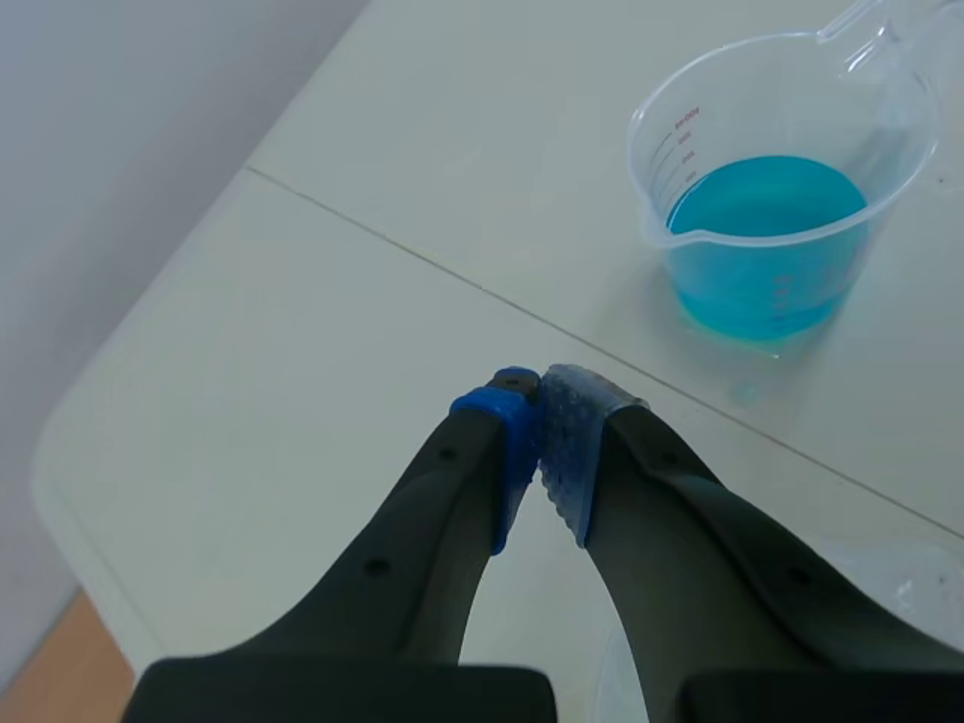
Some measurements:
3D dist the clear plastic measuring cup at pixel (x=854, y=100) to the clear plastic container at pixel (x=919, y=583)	6.8 inches
